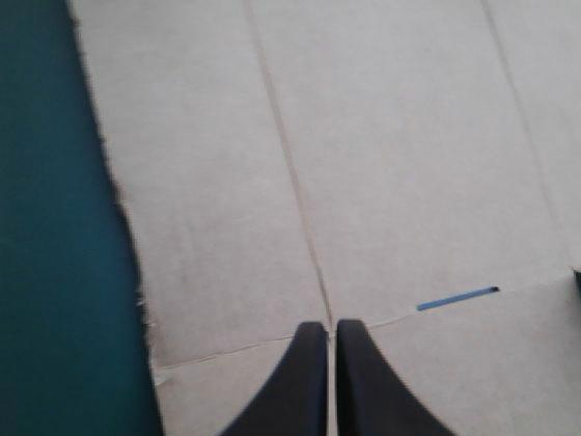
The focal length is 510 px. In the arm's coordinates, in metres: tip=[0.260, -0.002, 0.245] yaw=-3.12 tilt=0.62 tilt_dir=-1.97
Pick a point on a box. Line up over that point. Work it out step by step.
Box: at (415, 157)
Spot straight below the gripper: (243, 340)
Offset right in the picture ≈ 0.113 m
Offset up in the picture ≈ 0.115 m
Picture right, in the arm's axes = (cos(yaw), sin(yaw)) = (cos(-3.12), sin(-3.12)) = (-1.000, -0.022)
Picture up, in the arm's axes = (-sin(yaw), cos(yaw)) = (0.022, -1.000)
Move = offset right × picture right + offset up × picture up = 0.113 × (-1.000, -0.022) + 0.115 × (0.022, -1.000) = (-0.110, -0.117) m
New position = tip + move = (0.260, -0.002) + (-0.110, -0.117) = (0.150, -0.119) m
Length of the move = √((-0.110)² + (-0.117)²) = 0.161 m
Lined up already (within 0.02 m)? 0.161 ≥ 0.02, so no
